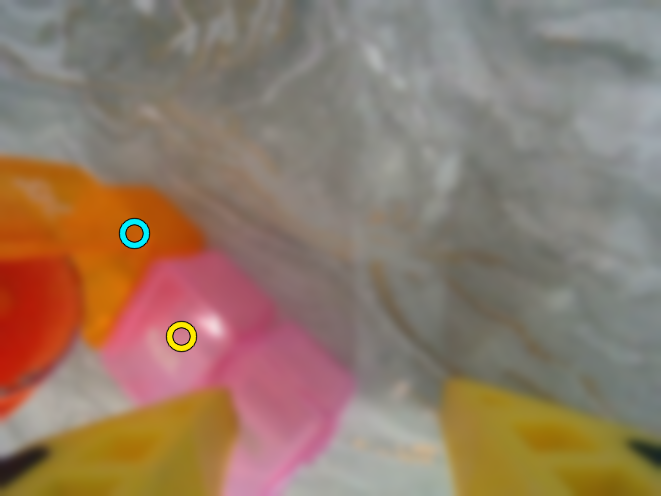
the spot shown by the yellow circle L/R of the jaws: Left
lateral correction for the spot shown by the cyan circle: Left
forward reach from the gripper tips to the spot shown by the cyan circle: 1.6 cm
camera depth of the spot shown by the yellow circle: 9.4 cm
